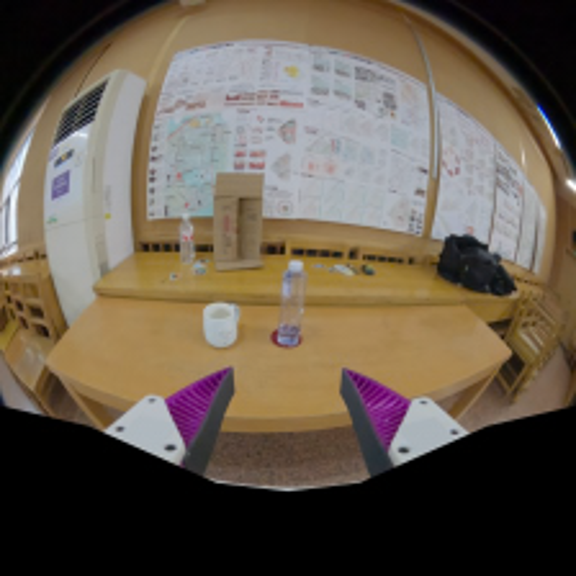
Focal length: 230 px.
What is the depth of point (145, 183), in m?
0.954
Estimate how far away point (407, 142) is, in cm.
99.2
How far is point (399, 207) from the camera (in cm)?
116.8
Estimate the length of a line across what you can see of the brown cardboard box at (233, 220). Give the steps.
Actual span ≈ 21.0 cm
Edge pixels: (213, 220), (260, 222)
Span in pixels = sqrt((260 - 213)^2 + (222 - 220)^2) = 47 px
